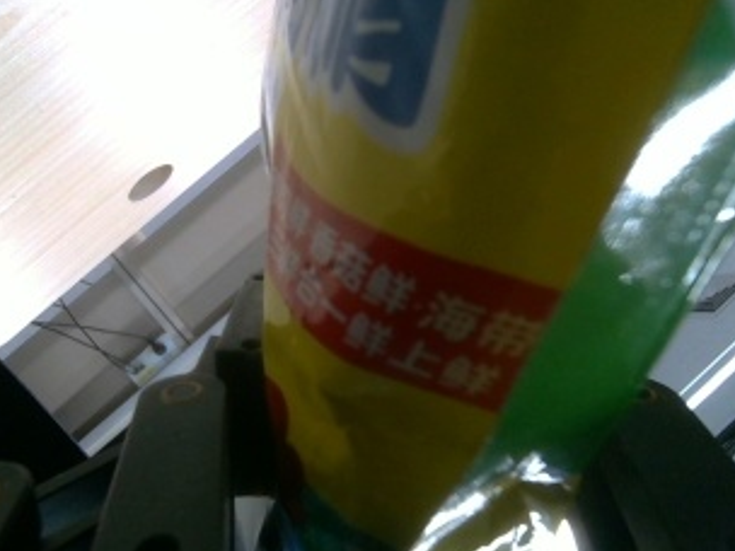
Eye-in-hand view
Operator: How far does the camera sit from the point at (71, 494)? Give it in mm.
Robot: 66 millimetres
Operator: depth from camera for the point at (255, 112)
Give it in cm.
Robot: 56.0 centimetres
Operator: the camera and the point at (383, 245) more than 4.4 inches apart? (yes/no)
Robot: No
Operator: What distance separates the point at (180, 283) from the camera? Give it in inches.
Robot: 99.7 inches
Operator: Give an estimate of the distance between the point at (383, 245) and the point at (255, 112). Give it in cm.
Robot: 55.1 centimetres
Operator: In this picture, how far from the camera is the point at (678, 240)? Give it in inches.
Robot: 2.1 inches
